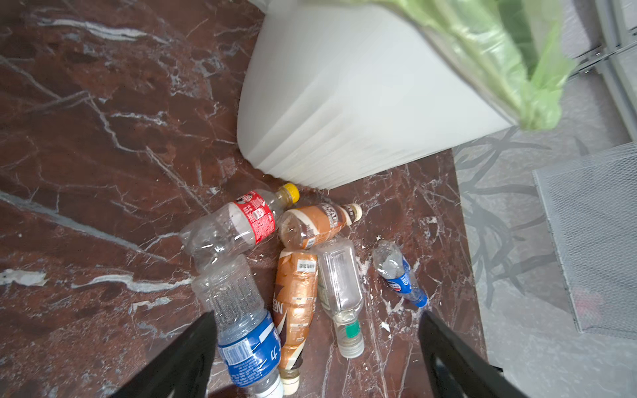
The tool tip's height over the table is 23.8 centimetres.
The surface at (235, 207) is 5.5 centimetres above the table.
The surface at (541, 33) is 30.9 centimetres above the table.
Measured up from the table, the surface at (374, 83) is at 24.3 centimetres.
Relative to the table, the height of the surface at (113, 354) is 0.0 centimetres.
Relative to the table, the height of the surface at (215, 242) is 5.6 centimetres.
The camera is 32.6 centimetres above the table.
